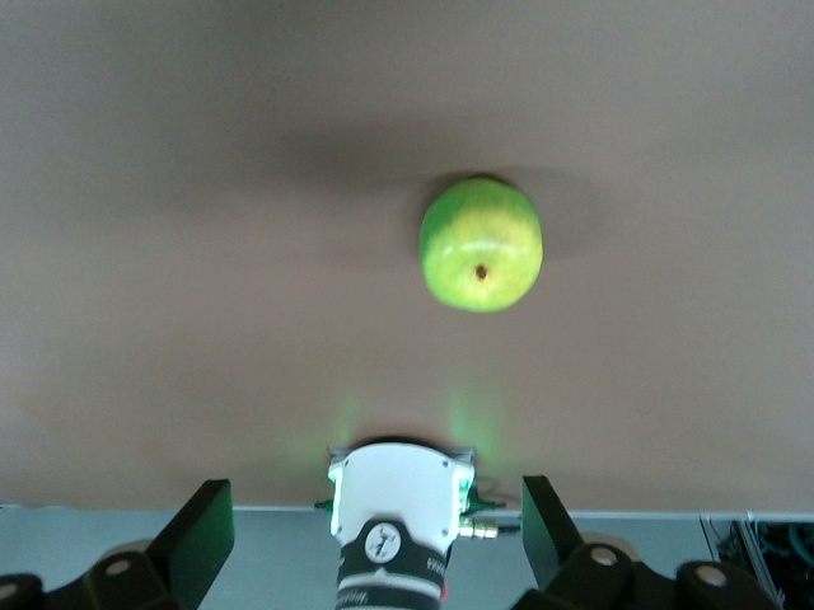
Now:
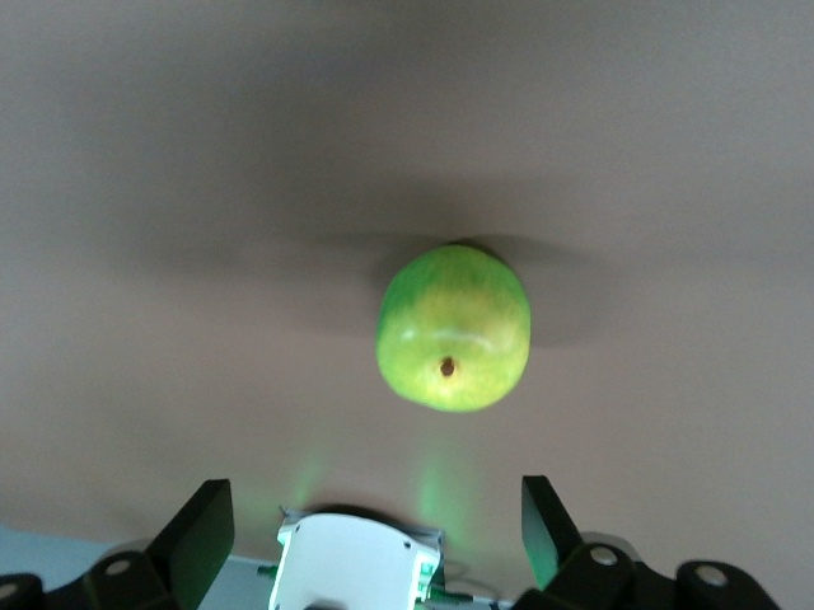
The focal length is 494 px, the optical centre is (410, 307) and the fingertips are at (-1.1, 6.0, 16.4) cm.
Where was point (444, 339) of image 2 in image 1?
[477, 250]
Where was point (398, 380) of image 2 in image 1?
[443, 288]
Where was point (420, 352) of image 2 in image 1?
[459, 263]
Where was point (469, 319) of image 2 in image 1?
[496, 229]
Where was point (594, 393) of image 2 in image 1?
[597, 296]
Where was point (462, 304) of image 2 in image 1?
[489, 218]
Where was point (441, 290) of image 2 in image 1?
[472, 210]
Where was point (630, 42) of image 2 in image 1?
out of view
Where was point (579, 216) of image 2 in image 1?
[573, 141]
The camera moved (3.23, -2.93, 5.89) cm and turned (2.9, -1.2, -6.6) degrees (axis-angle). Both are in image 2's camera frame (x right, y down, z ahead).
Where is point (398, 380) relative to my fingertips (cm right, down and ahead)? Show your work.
Match in image 1: (443, 288)
Lens distortion: small
Without the rotation = (443, 288) rotated by (-2.9, 1.2, 6.6) degrees = (454, 317)
Shift in y = 317 - 380 = -63 px
Pixels from centre = 317 - 307 = 10 px
Depth = (focal length * move down - pixels from centre * move ahead) / shift = (494 * (-2.93) - 10 * 5.89) / (-63) = (-1447.42 - 58.9) / (-63) = -1506.32 / (-63) = 23.9 cm
Right of the camera = (x - centre x) * depth / focal length = (398 - 410) * 23.9 / 494 = -0.6 cm
Down from the camera = (y - centre y) * depth / focal length = (380 - 307) * 23.9 / 494 = 3.5 cm
From the fingertips = (right, down, depth) - fingertips = (-0.6, 3.5, 23.9) - (-1.1, 6.0, 16.4) = (0.5, -2.5, 7.5) cm
Between the fingers? no
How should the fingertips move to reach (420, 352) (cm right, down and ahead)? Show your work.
Match in image 1: (459, 263)
Lens distortion: small
Without the rotation = (459, 263) rotated by (-2.9, 1.2, 6.6) degrees = (473, 294)
Shift in y = 294 - 352 = -58 px
Pixels from centre = 294 - 307 = -13 px
Depth = (focal length * move down - pixels from centre * move ahead) / shift = (494 * (-2.93) - (-13) * 5.89) / (-58) = (-1447.42 - (-76.57)) / (-58) = -1370.85 / (-58) = 23.6 cm
Right of the camera = (x - centre x) * depth / focal length = (420 - 410) * 23.6 / 494 = 0.5 cm
Down from the camera = (y - centre y) * depth / focal length = (352 - 307) * 23.6 / 494 = 2.1 cm
From the fingertips = (right, down, depth) - fingertips = (0.5, 2.1, 23.6) - (-1.1, 6.0, 16.4) = (1.6, -3.9, 7.2) cm
Between the fingers? no
